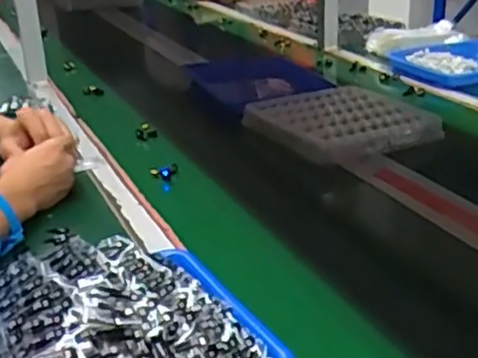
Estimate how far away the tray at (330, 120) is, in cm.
117.3
